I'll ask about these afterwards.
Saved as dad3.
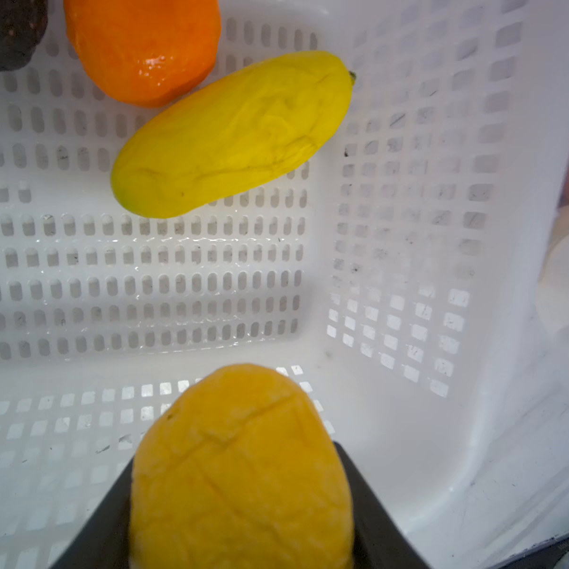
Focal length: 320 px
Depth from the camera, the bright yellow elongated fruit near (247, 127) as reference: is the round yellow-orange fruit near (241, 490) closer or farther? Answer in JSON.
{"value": "closer"}
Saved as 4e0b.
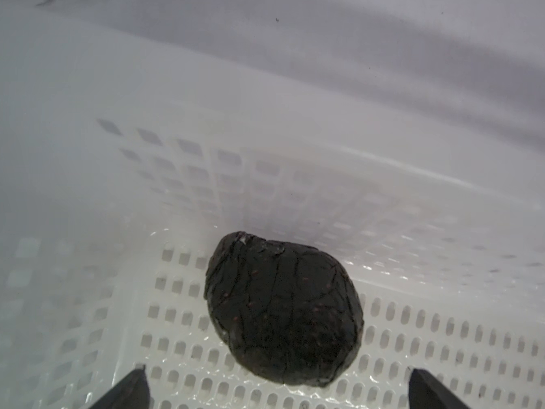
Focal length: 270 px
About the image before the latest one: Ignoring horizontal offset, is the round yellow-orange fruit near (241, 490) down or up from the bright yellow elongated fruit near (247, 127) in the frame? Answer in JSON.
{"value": "down"}
